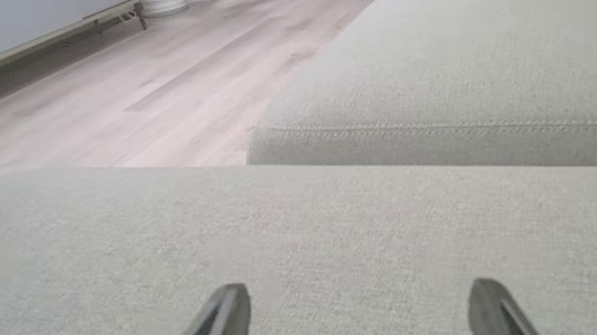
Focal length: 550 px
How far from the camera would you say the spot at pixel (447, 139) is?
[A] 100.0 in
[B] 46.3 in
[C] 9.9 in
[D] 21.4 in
D
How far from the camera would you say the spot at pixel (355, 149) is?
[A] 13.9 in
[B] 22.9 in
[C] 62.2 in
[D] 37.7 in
B
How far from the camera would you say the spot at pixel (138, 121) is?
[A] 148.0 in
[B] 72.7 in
B
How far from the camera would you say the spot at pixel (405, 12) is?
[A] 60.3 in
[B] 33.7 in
B
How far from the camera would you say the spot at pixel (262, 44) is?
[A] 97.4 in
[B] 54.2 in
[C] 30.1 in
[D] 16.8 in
A
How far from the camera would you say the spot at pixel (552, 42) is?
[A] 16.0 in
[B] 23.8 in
B
